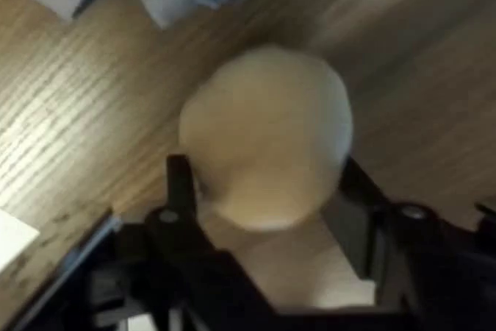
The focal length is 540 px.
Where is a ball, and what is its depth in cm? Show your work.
Position in the image: (267, 136)
Endpoints: (182, 109), (344, 165)
Span in the image = sqrt((344 - 182)^2 + (165 - 109)^2) = 171 px
Real span ≈ 5.0 cm
Distance from the camera = focal length * real span / span in the image = 540 * 5.0 / 171 = 15.8 cm
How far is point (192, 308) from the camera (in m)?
0.09
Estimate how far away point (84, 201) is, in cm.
21.3
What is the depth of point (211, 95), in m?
0.15
